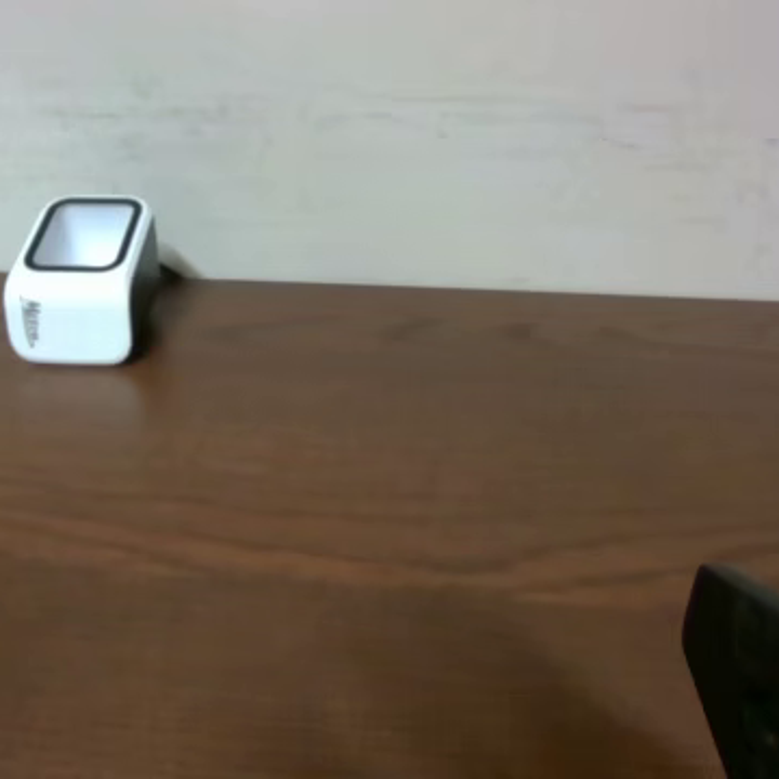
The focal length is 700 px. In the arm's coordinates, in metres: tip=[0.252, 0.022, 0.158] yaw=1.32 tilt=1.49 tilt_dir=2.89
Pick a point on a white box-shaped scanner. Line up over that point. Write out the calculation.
White box-shaped scanner: at (85, 273)
Spot straight below the gripper: below the image
Gap right in the image: about -0.159 m
Gap up in the image: about 0.380 m
Image right, in the arm's axes = (cos(yaw), sin(yaw)) = (cos(1.32), sin(1.32)) = (0.248, 0.969)
Image up, in the arm's axes = (-sin(yaw), cos(yaw)) = (-0.969, 0.248)
Move = gap right * image right + gap up * image up = -0.159 * (0.248, 0.969) + 0.380 * (-0.969, 0.248) = (-0.408, -0.060) m
Goal = tip + move = (0.252, 0.022) + (-0.408, -0.060) = (-0.156, -0.038) m
Length of the move = sqrt((-0.408)^2 + (-0.060)^2) = 0.412 m
Lined up to begin with (within 0.02 m)? 0.412 >= 0.02, so no
